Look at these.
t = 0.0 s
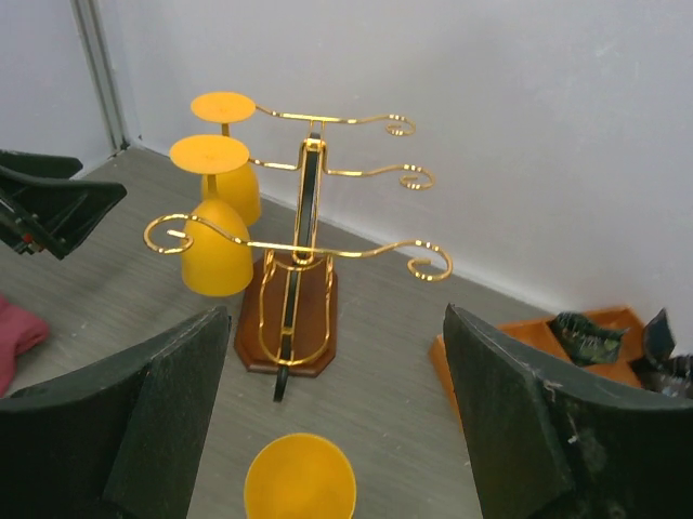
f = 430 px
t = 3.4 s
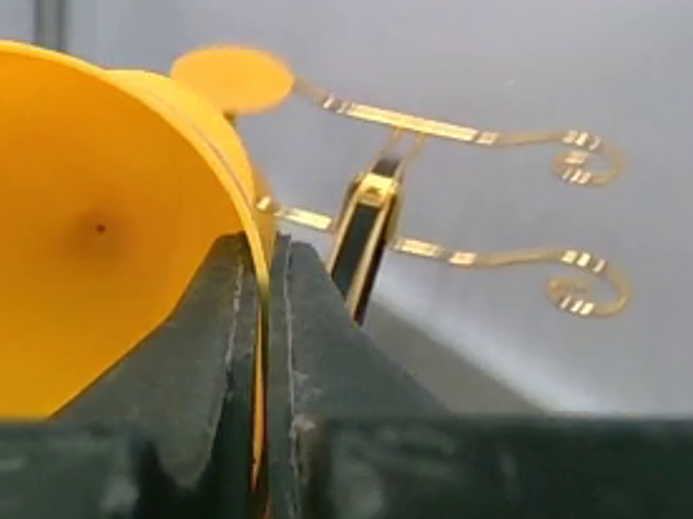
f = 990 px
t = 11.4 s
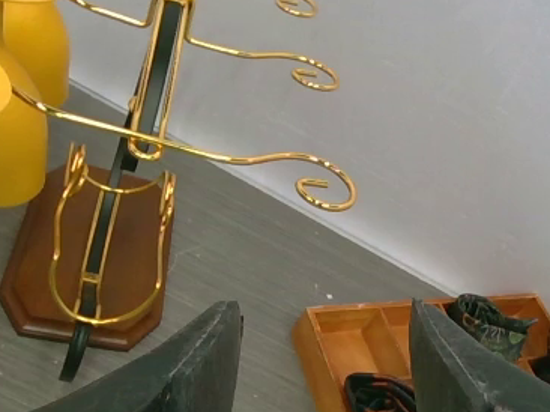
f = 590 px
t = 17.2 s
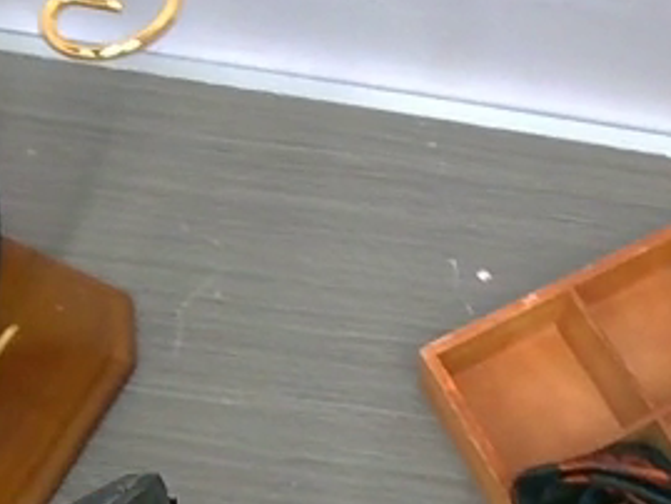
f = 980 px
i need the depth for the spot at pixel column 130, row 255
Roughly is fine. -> Roughly 59 centimeters.
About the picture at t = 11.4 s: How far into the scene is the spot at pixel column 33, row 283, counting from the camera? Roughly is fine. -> Roughly 53 centimeters.
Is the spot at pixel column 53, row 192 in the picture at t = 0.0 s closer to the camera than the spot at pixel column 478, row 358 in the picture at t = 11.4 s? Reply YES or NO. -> NO.
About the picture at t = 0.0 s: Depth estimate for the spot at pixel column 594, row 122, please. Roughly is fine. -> Roughly 53 centimeters.
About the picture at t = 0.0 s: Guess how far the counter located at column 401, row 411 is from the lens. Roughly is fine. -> Roughly 55 centimeters.
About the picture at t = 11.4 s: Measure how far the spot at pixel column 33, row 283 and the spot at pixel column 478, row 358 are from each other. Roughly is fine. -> Roughly 50 centimeters.
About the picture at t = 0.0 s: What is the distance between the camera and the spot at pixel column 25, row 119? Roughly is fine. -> Roughly 70 centimeters.
